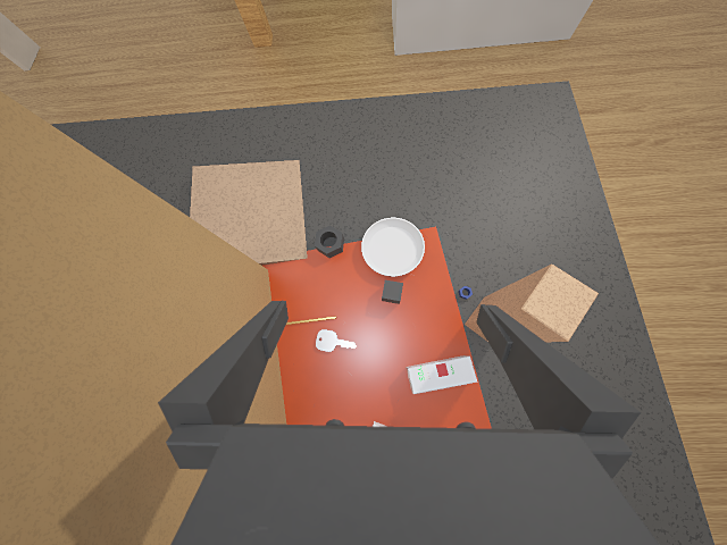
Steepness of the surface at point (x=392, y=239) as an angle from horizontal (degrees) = 0
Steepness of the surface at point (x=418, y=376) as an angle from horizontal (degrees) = 0
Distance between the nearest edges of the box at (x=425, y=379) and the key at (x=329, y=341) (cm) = 5.8
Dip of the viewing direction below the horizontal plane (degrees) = 74
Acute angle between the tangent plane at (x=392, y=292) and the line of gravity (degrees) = 89
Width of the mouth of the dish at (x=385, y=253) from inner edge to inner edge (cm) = 7.2
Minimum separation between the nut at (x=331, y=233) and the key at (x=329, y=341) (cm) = 8.7
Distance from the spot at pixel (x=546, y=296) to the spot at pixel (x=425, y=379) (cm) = 13.9
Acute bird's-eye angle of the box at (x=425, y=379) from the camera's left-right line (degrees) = 11
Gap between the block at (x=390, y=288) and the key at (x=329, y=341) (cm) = 5.7
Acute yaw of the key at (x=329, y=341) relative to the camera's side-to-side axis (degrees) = 11
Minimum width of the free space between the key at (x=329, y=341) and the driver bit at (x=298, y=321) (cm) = 1.0
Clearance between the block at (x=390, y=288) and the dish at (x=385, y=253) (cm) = 0.7
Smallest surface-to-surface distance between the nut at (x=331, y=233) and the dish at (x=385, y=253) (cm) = 2.4
